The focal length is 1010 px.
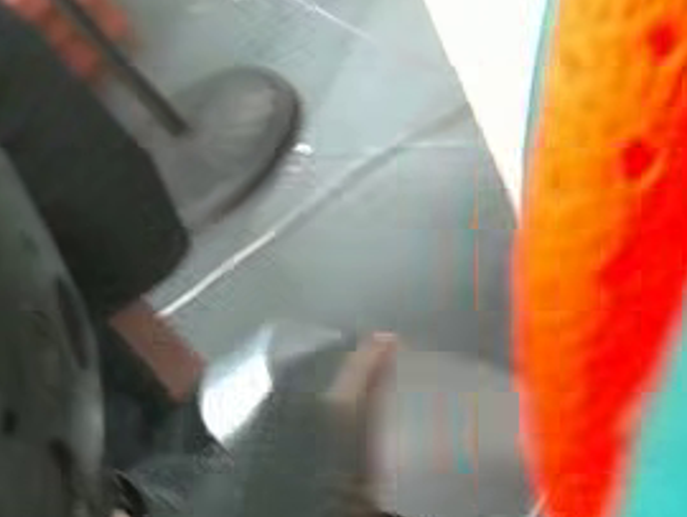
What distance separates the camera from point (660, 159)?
0.185 feet

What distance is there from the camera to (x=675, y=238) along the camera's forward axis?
0.185 ft

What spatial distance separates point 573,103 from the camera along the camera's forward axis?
5.9 cm

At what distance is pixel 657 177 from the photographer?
57mm

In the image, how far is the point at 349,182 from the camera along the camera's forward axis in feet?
4.133
